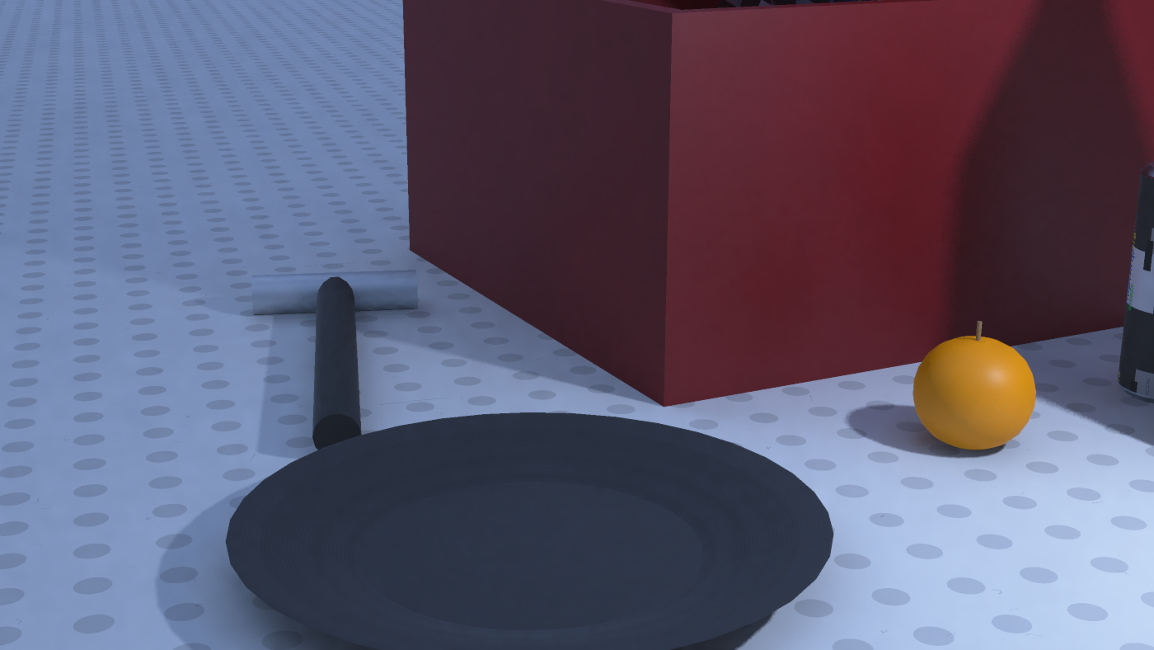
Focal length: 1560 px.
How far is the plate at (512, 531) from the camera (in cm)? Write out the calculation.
Physical span ~ 26.2 cm
Edge pixels: (227, 531), (832, 531)
Span in the image = 832 - 227 = 605 px
Depth = focal length * physical span / span in the image = 1560 * 26.2 / 605 = 67.6 cm
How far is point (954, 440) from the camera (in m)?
0.811
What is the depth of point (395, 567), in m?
0.679
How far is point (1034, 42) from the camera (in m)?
0.939
